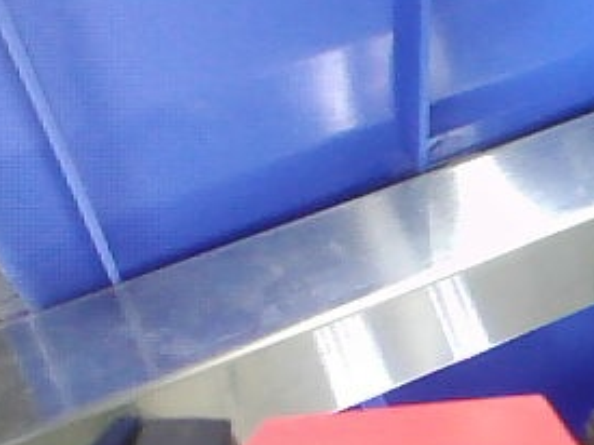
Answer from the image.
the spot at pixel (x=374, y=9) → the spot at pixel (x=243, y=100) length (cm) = 4.3
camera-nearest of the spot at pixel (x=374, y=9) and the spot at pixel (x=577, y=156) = spot at pixel (x=374, y=9)
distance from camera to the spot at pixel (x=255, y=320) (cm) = 30.3
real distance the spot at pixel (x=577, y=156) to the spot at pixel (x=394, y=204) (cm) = 6.0
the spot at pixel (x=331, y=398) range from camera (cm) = 33.1
